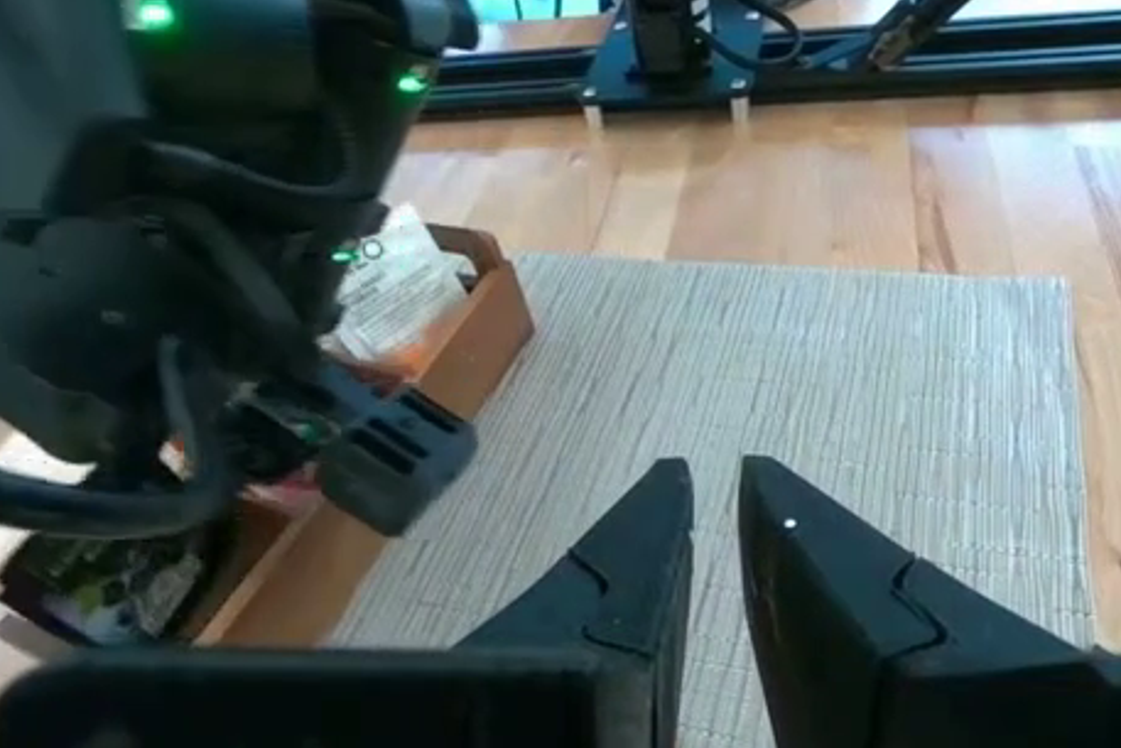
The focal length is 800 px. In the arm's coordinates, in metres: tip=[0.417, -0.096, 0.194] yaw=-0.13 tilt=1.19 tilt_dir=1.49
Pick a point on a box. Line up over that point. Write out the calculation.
Box: at (403, 293)
Spot straight below the gripper: below the picture
Error right in the picture ≈ -0.138 m
Error up in the picture ≈ 0.227 m
Picture right, in the arm's axes = (cos(yaw), sin(yaw)) = (cos(-0.13), sin(-0.13)) = (0.992, -0.130)
Picture up, in the arm's axes = (-sin(yaw), cos(yaw)) = (0.130, 0.992)
Move = error right × picture right + error up × picture up = -0.138 × (0.992, -0.130) + 0.227 × (0.130, 0.992) = (-0.107, 0.243) m
Target = tip + move = (0.417, -0.096) + (-0.107, 0.243) = (0.310, 0.147) m
Distance to move = √((-0.107)² + 0.243²) = 0.266 m
Lined up before the move (within 0.02 m)? 0.266 ≥ 0.02, so no
